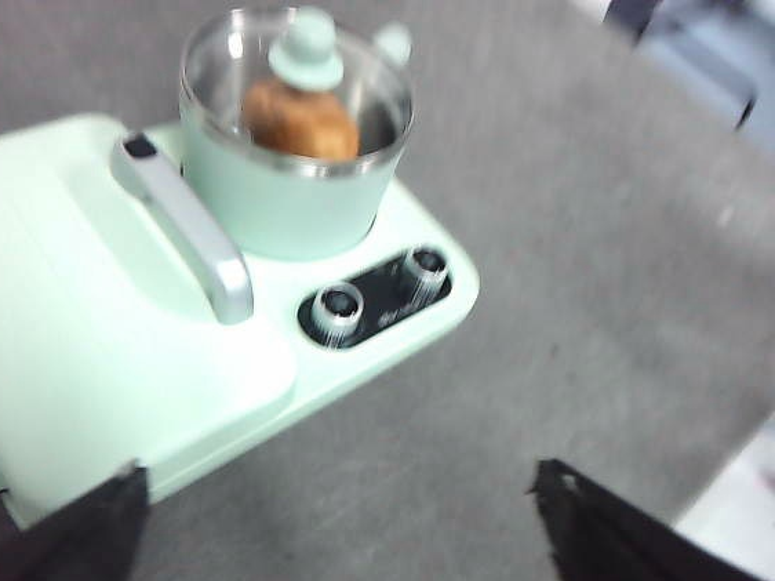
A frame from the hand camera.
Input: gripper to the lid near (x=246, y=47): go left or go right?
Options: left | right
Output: left
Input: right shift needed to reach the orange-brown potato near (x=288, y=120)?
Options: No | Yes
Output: No
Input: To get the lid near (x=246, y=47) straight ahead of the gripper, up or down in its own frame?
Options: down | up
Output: up
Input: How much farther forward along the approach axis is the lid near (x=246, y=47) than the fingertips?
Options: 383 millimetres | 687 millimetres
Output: 383 millimetres
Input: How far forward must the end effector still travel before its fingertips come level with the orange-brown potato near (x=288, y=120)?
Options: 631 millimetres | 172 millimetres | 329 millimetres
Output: 329 millimetres
